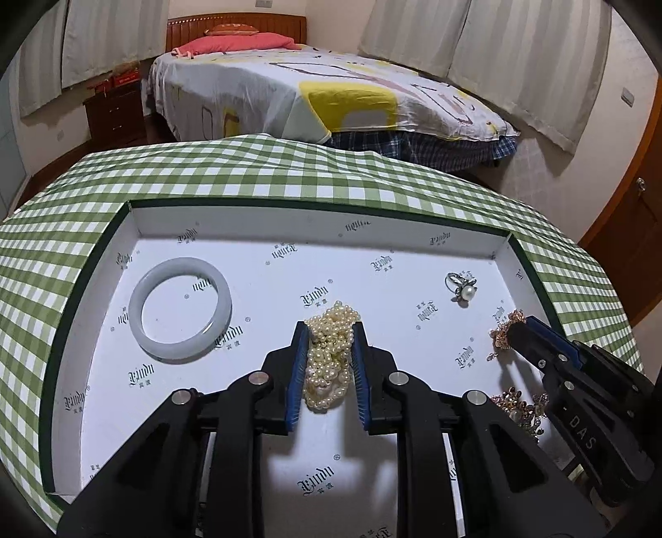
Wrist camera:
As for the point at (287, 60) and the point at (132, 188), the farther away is the point at (287, 60).
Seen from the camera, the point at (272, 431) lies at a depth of 2.4in.
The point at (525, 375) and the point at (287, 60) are 33.4in apart.
